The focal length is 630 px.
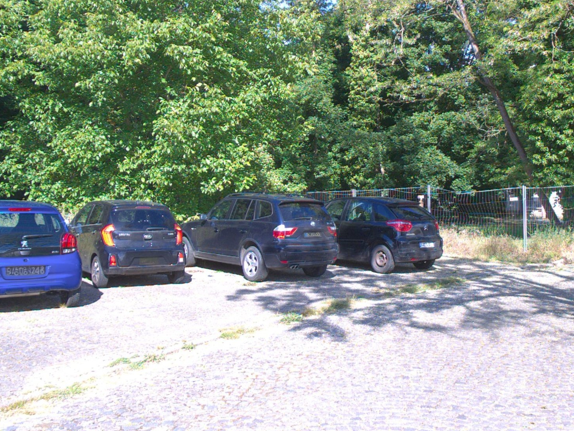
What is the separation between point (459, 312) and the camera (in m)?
9.15

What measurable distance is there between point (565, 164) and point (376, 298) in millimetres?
11988

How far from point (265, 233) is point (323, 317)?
139 inches

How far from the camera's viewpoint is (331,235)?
42.2ft

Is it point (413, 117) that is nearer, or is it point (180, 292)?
point (180, 292)

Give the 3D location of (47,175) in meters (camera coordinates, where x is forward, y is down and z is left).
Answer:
(20.97, -1.23, 7.77)

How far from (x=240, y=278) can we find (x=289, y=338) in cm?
550

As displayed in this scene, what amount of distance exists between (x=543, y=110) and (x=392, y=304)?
12356 millimetres

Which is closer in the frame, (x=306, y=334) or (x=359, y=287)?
(x=306, y=334)

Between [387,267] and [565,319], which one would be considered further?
[387,267]

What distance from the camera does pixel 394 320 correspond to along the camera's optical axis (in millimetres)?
8640

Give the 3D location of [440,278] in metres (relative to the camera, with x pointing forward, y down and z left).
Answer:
(13.62, 1.29, -3.31)

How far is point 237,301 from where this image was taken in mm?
10239

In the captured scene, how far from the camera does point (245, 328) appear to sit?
796 cm

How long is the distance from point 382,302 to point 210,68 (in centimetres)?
1340

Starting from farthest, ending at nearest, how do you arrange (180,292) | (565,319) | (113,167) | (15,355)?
1. (113,167)
2. (180,292)
3. (565,319)
4. (15,355)

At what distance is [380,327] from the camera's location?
8156 millimetres

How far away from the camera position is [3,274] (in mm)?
8269

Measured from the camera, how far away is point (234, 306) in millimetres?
9788

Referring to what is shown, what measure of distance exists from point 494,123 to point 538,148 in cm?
1355

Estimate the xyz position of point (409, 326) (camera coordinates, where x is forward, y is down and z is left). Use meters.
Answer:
(8.09, 1.35, -1.56)

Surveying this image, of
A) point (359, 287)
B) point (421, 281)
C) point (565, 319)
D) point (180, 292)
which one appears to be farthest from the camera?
point (421, 281)

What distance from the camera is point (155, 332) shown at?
7.86 metres
